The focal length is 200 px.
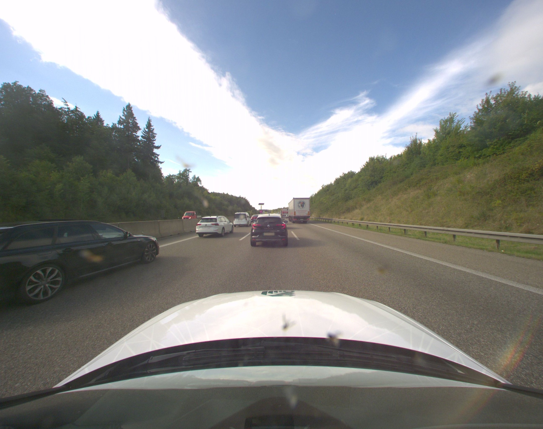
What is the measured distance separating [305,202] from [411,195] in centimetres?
1387

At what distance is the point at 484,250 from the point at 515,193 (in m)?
8.09

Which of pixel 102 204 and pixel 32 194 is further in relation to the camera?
pixel 102 204

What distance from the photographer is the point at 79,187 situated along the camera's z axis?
31254 millimetres

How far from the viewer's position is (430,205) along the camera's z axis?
19410 millimetres

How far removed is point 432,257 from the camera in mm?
6865

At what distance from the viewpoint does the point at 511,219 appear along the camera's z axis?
431 inches

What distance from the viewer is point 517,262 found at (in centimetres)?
601

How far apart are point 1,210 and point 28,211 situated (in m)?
1.98

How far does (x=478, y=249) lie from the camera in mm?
8415

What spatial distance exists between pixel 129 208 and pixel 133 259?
138ft

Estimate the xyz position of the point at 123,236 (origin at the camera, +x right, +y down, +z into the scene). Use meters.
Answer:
(-4.18, 0.63, 5.60)

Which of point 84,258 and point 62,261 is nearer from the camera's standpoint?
point 62,261

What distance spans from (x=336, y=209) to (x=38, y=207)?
4825 cm

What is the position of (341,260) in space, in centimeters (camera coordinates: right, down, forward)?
(218, 153, 665)

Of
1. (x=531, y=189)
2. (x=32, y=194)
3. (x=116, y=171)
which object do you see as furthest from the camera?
(x=116, y=171)

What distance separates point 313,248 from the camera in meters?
8.90

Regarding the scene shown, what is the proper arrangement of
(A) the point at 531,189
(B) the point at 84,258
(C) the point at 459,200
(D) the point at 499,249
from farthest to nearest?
(C) the point at 459,200 → (A) the point at 531,189 → (D) the point at 499,249 → (B) the point at 84,258

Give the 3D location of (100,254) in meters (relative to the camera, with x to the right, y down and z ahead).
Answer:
(-4.13, 0.96, 4.81)

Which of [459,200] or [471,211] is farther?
[459,200]

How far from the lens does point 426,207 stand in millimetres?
19433

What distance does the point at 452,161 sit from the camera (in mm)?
26564

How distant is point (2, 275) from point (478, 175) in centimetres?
2820
